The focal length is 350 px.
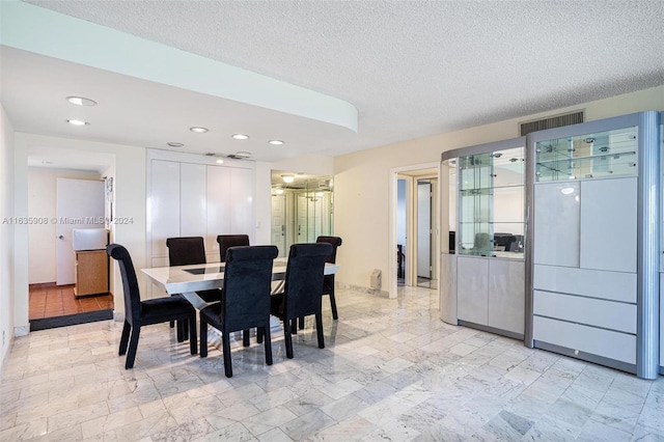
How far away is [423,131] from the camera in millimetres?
4746

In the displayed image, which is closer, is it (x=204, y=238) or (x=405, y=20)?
(x=405, y=20)

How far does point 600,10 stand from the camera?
2.01 meters

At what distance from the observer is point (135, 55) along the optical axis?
2.24 metres

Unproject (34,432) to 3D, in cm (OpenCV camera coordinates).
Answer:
(-179, 127, 209)

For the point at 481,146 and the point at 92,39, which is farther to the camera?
the point at 481,146

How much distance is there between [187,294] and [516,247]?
11.2 ft

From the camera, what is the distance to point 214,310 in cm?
309

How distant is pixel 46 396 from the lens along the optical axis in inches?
98.9

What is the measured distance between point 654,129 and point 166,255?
5.45 metres

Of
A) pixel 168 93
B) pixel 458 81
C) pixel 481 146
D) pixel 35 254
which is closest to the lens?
pixel 168 93

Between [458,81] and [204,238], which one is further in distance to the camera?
[204,238]

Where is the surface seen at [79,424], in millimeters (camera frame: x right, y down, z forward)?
(-1578, 1273, 2164)

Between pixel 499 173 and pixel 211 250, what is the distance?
408cm

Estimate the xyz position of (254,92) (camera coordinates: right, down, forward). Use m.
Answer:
(-0.63, -1.04, 2.81)

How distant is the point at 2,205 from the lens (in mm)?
2924

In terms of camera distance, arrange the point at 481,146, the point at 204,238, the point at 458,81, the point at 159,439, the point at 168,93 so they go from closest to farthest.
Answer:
the point at 159,439
the point at 168,93
the point at 458,81
the point at 481,146
the point at 204,238

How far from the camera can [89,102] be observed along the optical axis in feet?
9.01

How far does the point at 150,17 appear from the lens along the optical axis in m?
2.03

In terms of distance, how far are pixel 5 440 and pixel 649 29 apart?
4.62 metres

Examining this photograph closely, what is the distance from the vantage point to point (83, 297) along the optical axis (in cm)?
565

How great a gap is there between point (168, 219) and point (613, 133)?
5.13 metres

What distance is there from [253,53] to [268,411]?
249 cm
